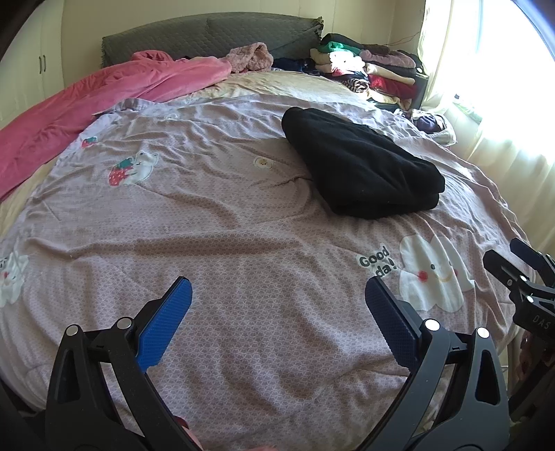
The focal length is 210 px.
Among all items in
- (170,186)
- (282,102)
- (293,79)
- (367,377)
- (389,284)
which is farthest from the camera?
(293,79)

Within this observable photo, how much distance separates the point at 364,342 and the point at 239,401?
10.8 cm

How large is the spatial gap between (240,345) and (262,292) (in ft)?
0.161

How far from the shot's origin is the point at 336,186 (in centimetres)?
22.4

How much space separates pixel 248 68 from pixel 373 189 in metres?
1.602

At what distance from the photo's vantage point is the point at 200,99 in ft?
1.853

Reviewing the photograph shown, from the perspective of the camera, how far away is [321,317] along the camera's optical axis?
15.9 centimetres

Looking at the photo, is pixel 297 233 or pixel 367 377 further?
pixel 297 233

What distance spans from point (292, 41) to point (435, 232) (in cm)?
209.0

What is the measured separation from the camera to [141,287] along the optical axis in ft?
0.505

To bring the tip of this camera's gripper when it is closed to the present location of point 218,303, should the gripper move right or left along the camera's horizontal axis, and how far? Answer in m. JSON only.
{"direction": "left", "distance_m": 0.048}

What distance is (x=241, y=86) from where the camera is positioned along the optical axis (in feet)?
2.764

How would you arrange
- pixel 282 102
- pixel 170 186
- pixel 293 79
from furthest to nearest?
pixel 293 79, pixel 282 102, pixel 170 186

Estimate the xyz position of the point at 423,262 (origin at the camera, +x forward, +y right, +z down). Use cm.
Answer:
(20.5, 17.1, 4.9)

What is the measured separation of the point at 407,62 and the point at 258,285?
2.168 meters

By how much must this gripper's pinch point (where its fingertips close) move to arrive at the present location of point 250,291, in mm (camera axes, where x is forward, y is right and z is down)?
(40, -22, 24)

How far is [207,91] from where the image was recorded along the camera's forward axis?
0.764 meters

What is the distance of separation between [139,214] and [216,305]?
149mm

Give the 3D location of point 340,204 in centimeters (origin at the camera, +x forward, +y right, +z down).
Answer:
(22.0, 6.8, -1.8)

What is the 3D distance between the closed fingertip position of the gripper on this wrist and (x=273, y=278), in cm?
5.1

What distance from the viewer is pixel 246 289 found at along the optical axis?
0.170 metres

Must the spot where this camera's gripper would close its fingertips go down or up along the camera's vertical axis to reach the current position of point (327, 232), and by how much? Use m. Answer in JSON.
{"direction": "up", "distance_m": 0.022}

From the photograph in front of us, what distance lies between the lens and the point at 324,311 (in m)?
0.163

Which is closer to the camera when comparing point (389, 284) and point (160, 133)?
point (389, 284)

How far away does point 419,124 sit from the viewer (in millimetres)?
1204

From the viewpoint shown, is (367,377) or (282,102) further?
(282,102)

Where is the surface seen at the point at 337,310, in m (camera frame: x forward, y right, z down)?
(0.164, 0.051, 0.076)
